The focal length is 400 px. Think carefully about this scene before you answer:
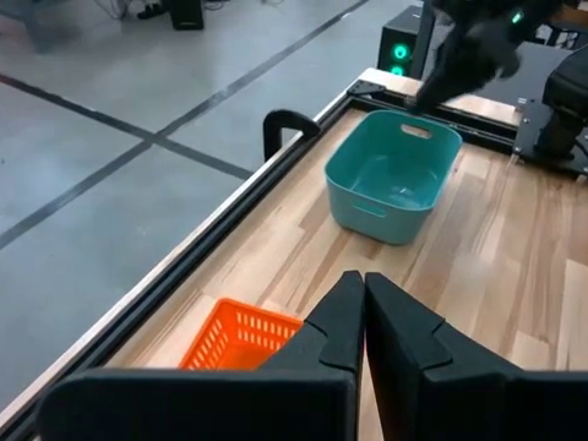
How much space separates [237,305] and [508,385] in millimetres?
376

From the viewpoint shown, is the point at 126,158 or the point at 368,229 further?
the point at 126,158

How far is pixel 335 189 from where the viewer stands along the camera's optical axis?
486mm

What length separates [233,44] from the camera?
3.262 m

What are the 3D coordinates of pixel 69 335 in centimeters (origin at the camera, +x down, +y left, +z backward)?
(39.3, 76.4, -142.0)

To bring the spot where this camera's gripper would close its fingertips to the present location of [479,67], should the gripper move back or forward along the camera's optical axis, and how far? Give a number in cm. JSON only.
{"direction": "forward", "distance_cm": 29.0}

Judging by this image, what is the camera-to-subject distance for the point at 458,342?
64mm

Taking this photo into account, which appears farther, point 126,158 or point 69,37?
point 69,37

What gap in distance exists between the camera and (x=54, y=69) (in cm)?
290.4

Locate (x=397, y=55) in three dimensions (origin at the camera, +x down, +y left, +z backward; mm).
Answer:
(-920, -581, -2171)

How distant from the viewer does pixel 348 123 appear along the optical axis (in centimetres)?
72.6

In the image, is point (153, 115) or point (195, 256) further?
point (153, 115)

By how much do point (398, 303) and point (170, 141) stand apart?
91.64 inches

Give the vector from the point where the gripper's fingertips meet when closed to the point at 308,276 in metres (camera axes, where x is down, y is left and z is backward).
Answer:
(0.048, 0.002, -0.380)

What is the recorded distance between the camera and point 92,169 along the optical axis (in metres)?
2.084

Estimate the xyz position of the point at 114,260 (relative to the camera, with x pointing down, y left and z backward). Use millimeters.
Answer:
(160, 711, -1651)

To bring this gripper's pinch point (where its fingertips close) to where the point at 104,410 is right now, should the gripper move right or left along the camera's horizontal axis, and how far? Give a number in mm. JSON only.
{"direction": "left", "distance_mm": 37}

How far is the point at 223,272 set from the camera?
19.43 inches

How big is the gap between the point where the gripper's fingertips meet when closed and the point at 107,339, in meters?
0.391

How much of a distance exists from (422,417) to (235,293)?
1.401ft

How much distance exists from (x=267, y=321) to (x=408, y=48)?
2.095 metres

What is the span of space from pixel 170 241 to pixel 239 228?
1.249m

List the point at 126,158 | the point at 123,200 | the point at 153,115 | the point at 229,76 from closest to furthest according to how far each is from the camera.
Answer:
the point at 123,200
the point at 126,158
the point at 153,115
the point at 229,76

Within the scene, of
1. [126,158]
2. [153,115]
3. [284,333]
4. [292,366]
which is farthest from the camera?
[153,115]

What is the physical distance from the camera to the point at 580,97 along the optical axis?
0.538 meters

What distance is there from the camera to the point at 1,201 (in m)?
1.916

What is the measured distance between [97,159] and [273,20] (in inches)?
90.12
